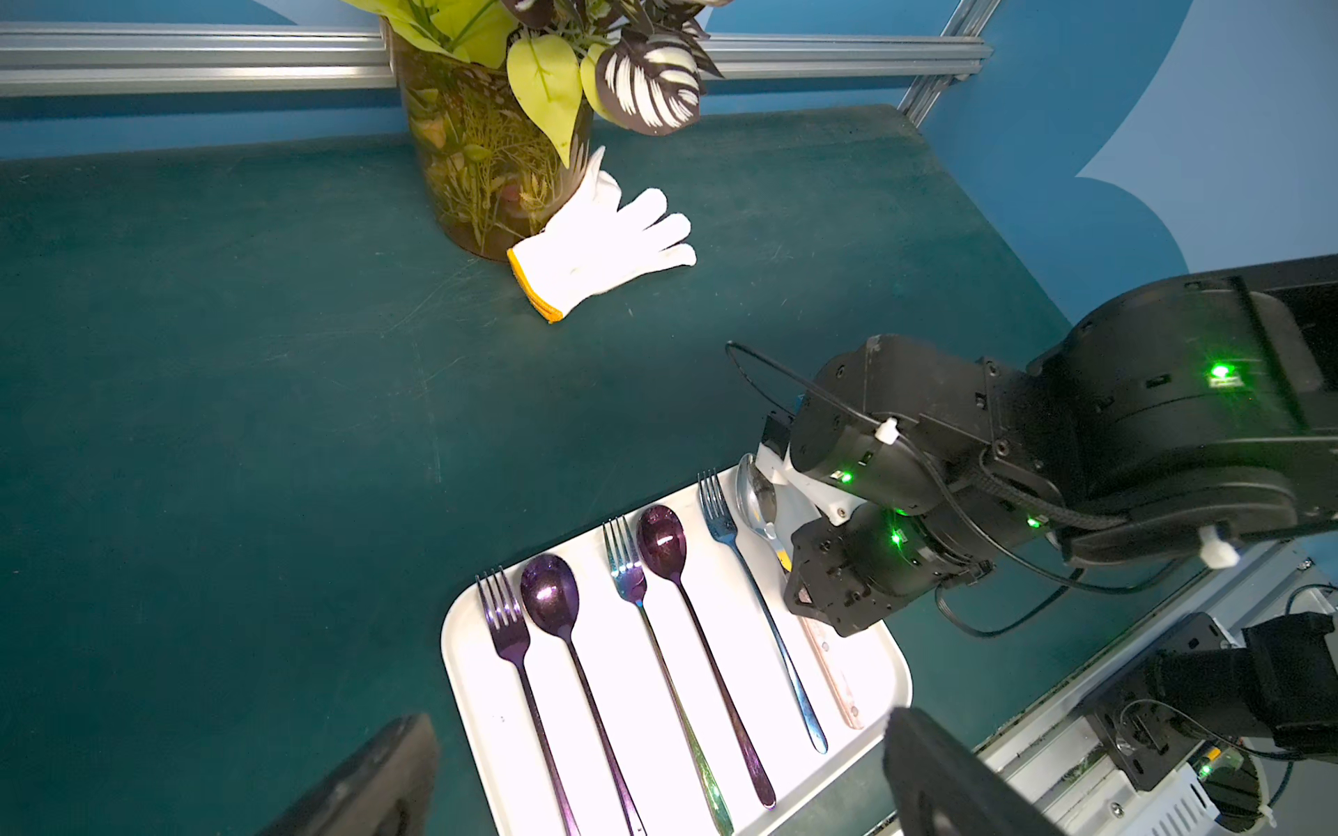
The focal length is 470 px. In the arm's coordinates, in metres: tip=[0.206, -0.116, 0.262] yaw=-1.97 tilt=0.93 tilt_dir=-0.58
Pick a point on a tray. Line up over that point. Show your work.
Tray: pixel (610, 639)
Where the gripper would land: (576, 698)
Error right in the image ≈ 0.021 m
Error up in the image ≈ 0.034 m
Image right, in the arm's axes = (cos(yaw), sin(yaw)) = (cos(-1.97), sin(-1.97)) = (-0.389, -0.921)
Image up, in the arm's axes = (-sin(yaw), cos(yaw)) = (0.921, -0.389)
Move = error right × image right + error up × image up = 0.021 × (-0.389, -0.921) + 0.034 × (0.921, -0.389) = (0.023, -0.033) m
New position = tip + move = (0.206, -0.116) + (0.023, -0.033) = (0.229, -0.149) m
Distance to move = √(0.023² + (-0.033)²) = 0.040 m
Lined up before the move (within 0.02 m)? 0.040 ≥ 0.02, so no
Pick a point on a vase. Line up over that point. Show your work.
Vase: pixel (499, 178)
Where the gripper would land: (576, 698)
Error right in the image ≈ -0.091 m
Error up in the image ≈ 0.347 m
Image right, in the arm's axes = (cos(yaw), sin(yaw)) = (cos(-1.97), sin(-1.97)) = (-0.389, -0.921)
Image up, in the arm's axes = (-sin(yaw), cos(yaw)) = (0.921, -0.389)
Move = error right × image right + error up × image up = -0.091 × (-0.389, -0.921) + 0.347 × (0.921, -0.389) = (0.355, -0.051) m
New position = tip + move = (0.206, -0.116) + (0.355, -0.051) = (0.561, -0.167) m
Distance to move = √(0.355² + (-0.051)²) = 0.359 m
Lined up before the move (within 0.02 m)? 0.359 ≥ 0.02, so no
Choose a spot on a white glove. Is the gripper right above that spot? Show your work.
White glove: pixel (601, 245)
Where the gripper would land: (576, 698)
Error right in the image ≈ -0.004 m
Error up in the image ≈ 0.359 m
Image right, in the arm's axes = (cos(yaw), sin(yaw)) = (cos(-1.97), sin(-1.97)) = (-0.389, -0.921)
Image up, in the arm's axes = (-sin(yaw), cos(yaw)) = (0.921, -0.389)
Move = error right × image right + error up × image up = -0.004 × (-0.389, -0.921) + 0.359 × (0.921, -0.389) = (0.332, -0.136) m
New position = tip + move = (0.206, -0.116) + (0.332, -0.136) = (0.538, -0.252) m
Distance to move = √(0.332² + (-0.136)²) = 0.359 m
Lined up (within 0.02 m)? 0.359 ≥ 0.02, so no
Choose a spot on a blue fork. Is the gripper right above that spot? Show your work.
Blue fork: pixel (718, 512)
Where the gripper would land: (576, 698)
Error right in the image ≈ 0.105 m
Error up in the image ≈ 0.126 m
Image right, in the arm's axes = (cos(yaw), sin(yaw)) = (cos(-1.97), sin(-1.97)) = (-0.389, -0.921)
Image up, in the arm's axes = (-sin(yaw), cos(yaw)) = (0.921, -0.389)
Move = error right × image right + error up × image up = 0.105 × (-0.389, -0.921) + 0.126 × (0.921, -0.389) = (0.075, -0.146) m
New position = tip + move = (0.206, -0.116) + (0.075, -0.146) = (0.281, -0.262) m
Distance to move = √(0.075² + (-0.146)²) = 0.164 m
Lined up (within 0.02 m)? 0.164 ≥ 0.02, so no
